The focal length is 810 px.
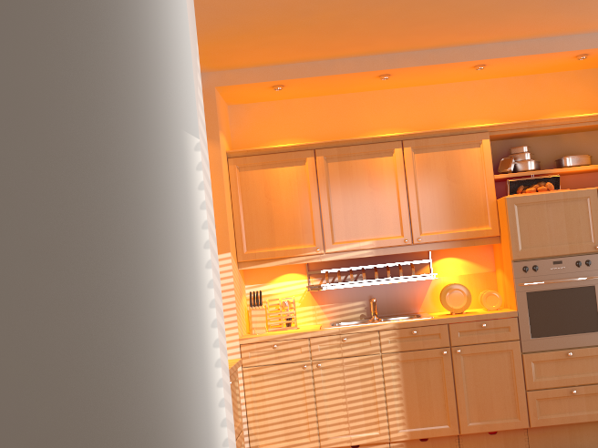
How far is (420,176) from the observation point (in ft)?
18.0

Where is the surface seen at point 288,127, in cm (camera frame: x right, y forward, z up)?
(-7, 588, 70)

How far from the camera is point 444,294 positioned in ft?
17.7

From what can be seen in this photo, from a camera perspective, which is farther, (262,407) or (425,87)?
(425,87)

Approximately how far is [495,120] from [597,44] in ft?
2.96

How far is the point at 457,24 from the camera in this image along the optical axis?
4.73 metres

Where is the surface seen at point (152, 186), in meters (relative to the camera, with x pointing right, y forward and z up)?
(-0.30, 1.70, 0.08)

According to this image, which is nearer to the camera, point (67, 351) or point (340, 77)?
point (67, 351)

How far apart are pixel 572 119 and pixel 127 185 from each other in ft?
14.4

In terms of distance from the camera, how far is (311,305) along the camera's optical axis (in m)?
5.79

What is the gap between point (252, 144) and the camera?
588 cm

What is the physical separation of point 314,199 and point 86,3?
3.83 m

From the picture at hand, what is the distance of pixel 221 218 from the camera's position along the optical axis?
17.3 ft

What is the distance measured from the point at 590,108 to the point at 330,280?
2248mm

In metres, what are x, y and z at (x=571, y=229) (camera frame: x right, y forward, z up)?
(1.76, 5.15, -0.04)

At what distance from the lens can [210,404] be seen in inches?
65.6

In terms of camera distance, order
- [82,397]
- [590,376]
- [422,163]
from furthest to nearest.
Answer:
[422,163] → [590,376] → [82,397]

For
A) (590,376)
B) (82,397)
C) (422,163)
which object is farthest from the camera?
(422,163)

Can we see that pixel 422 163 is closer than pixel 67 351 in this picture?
No

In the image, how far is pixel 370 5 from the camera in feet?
14.0

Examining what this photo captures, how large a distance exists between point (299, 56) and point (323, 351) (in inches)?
74.3

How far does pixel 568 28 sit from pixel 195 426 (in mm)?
4208

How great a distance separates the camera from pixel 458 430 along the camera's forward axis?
16.8ft
